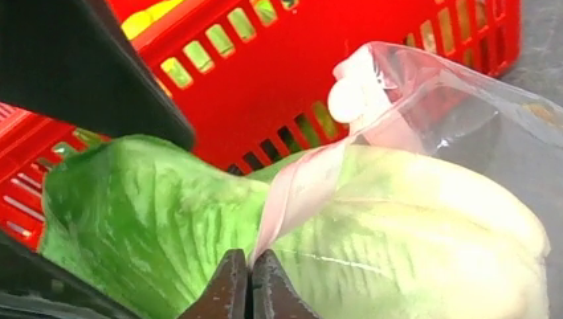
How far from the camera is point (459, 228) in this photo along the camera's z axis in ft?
0.53

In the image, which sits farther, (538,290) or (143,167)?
(143,167)

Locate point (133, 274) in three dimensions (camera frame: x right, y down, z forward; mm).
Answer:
(-47, 36, 175)

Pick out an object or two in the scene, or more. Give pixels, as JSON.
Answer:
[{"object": "zipper", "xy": [297, 185]}]

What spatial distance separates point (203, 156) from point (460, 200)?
23.8cm

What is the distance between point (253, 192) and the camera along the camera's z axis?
17.5cm

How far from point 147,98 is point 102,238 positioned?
0.168 ft

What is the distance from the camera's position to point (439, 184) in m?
0.17

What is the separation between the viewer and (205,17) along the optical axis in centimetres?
30.7

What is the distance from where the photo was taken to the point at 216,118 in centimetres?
36.7

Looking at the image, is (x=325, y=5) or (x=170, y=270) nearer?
(x=170, y=270)

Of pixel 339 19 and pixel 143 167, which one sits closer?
pixel 143 167

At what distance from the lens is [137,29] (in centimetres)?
51.9

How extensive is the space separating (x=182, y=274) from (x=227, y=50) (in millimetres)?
204

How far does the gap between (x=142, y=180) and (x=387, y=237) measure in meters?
0.08

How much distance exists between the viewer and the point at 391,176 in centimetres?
17.5

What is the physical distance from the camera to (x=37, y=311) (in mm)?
129

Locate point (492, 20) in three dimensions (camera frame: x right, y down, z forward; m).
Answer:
(0.152, -0.100, 0.429)
